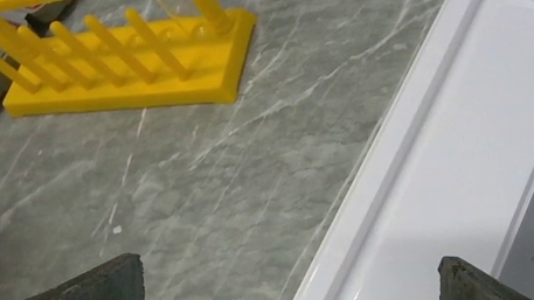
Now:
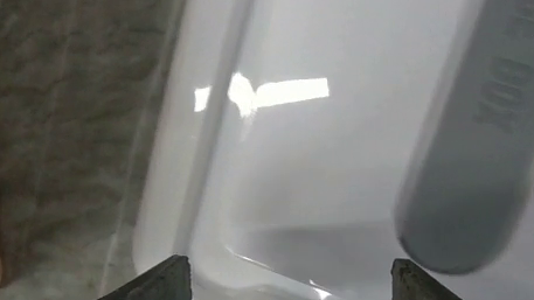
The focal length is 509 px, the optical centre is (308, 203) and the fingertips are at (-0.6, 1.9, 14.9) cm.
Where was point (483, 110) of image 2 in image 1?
out of view
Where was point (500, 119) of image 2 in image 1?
out of view
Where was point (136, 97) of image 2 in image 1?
[302, 239]
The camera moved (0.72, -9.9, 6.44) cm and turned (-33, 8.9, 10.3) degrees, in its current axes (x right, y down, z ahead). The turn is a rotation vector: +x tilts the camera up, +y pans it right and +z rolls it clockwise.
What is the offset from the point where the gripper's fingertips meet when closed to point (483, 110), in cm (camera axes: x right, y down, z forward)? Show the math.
In image 1: out of view, so can't triangulate
Estimated depth ≈ 15.3 cm
Right of the camera = (x - centre x) · depth / focal length = (483 - 308) · 15.3 / 509 = 5.3 cm
Down from the camera = (y - centre y) · depth / focal length = (110 - 203) · 15.3 / 509 = -2.8 cm
Offset = (right, down, depth) - fingertips = (5.3, -2.8, 15.3) - (-0.6, 1.9, 14.9) = (5.9, -4.7, 0.4) cm
Between the fingers? no
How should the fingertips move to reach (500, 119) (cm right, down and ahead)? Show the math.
In image 1: out of view, so can't triangulate
Estimated depth ≈ 15.3 cm
Right of the camera = (x - centre x) · depth / focal length = (500 - 308) · 15.3 / 509 = 5.8 cm
Down from the camera = (y - centre y) · depth / focal length = (119 - 203) · 15.3 / 509 = -2.5 cm
Offset = (right, down, depth) - fingertips = (5.8, -2.5, 15.3) - (-0.6, 1.9, 14.9) = (6.4, -4.4, 0.4) cm
Between the fingers? no
